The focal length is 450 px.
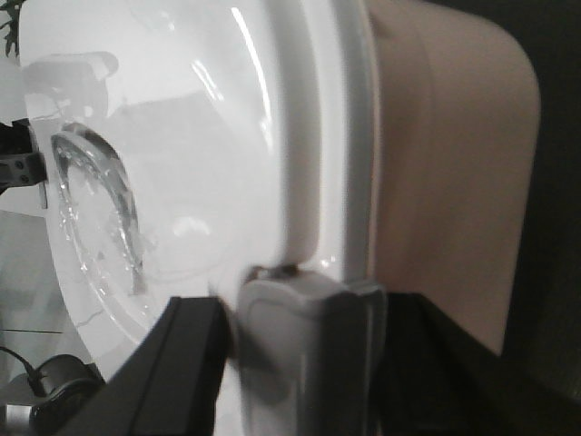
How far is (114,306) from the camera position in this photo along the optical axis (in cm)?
21.1

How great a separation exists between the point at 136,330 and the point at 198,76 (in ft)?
0.436

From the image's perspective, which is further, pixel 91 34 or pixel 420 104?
pixel 91 34

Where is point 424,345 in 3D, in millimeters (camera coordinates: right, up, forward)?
(26, -28, 88)

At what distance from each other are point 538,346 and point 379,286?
0.574 feet

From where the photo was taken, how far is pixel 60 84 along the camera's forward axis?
184mm

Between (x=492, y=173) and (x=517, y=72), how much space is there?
27 millimetres

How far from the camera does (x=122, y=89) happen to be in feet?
0.438

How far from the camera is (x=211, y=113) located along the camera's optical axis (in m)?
0.104

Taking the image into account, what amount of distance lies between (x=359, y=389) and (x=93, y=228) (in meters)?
0.158

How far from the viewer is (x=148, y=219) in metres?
0.148

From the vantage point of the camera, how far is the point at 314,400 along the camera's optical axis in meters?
0.087

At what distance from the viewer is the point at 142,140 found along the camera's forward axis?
0.132 m

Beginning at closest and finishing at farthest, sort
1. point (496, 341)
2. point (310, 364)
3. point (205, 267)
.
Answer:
point (310, 364) → point (205, 267) → point (496, 341)

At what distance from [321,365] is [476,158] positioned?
0.208 ft

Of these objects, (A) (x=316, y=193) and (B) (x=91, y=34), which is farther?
(B) (x=91, y=34)

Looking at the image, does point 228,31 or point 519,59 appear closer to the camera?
point 228,31

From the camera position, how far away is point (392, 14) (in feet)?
0.307

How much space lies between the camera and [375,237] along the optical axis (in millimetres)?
93

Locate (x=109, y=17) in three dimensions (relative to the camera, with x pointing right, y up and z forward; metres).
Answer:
(-0.052, 0.053, 0.130)

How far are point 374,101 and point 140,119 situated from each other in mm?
73

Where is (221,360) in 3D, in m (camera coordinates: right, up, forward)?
(-0.015, -0.034, 0.097)

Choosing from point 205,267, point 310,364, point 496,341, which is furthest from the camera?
point 496,341
